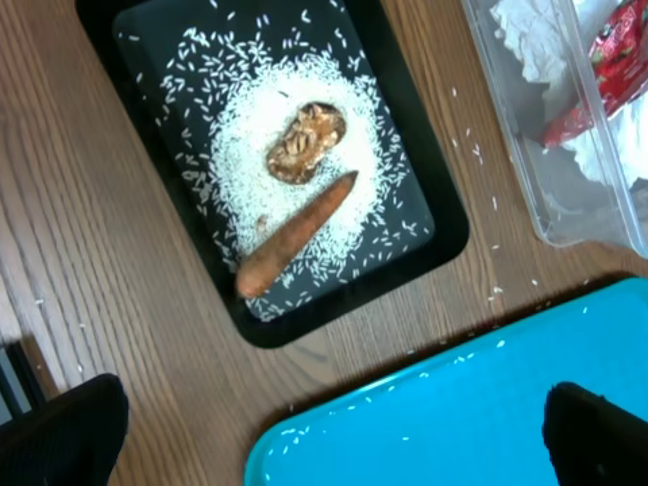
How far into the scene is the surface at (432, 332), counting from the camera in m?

about 0.372 m

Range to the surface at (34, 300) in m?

about 0.317 m

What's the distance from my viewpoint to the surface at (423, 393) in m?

about 0.372 m

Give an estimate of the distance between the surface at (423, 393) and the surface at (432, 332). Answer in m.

about 0.053 m

